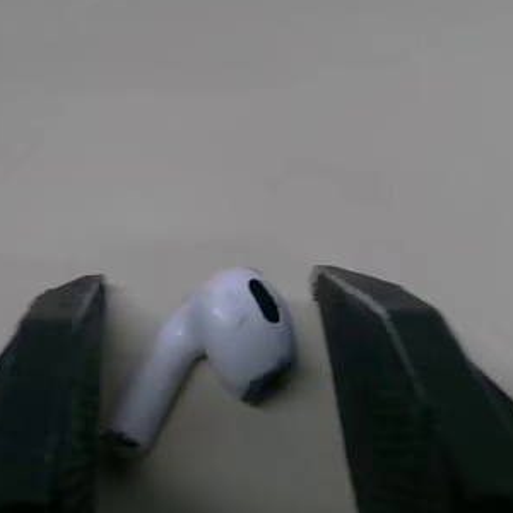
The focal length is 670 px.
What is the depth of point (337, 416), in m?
0.092
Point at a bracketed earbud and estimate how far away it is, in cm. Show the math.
Location: (228, 337)
Endpoints: (121, 454), (279, 296)
Size in pixels = √((279 - 121)² + (454 - 296)²) = 223 px
True size ≈ 3.0 cm
Distance = focal length · true size / size in pixels = 670 · 3.0 / 223 = 9.0 cm
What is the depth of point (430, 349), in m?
0.069
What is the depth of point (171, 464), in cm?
8.9
